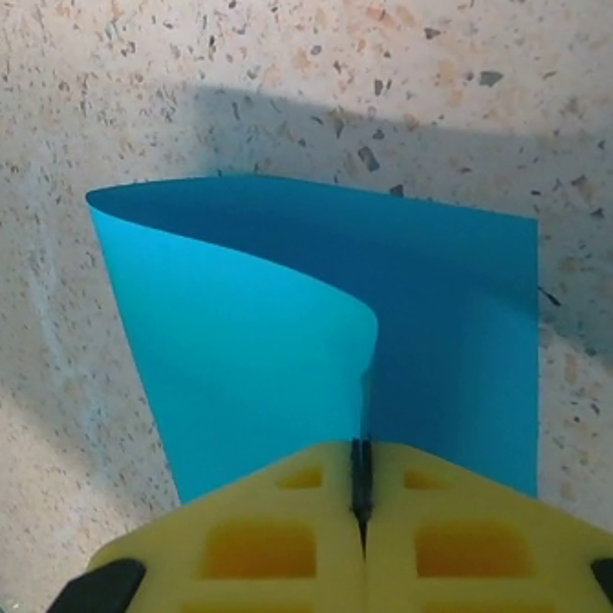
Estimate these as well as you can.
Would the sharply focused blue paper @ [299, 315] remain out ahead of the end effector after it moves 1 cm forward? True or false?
true
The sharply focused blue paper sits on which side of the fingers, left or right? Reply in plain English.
It's left for the sharply focused blue paper.
